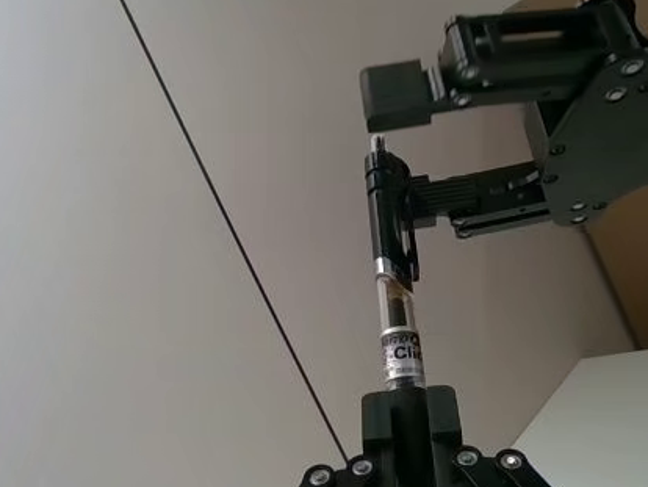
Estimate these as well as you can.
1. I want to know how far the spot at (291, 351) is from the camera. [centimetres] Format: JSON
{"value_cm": 60.2}
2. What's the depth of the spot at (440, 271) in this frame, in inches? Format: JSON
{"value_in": 29.6}
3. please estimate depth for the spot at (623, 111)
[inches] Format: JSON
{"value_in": 7.4}
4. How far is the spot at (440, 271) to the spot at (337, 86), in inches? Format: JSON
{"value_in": 10.0}
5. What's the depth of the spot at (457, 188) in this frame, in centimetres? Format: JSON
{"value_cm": 23.3}
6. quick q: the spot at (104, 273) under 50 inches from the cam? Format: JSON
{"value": true}
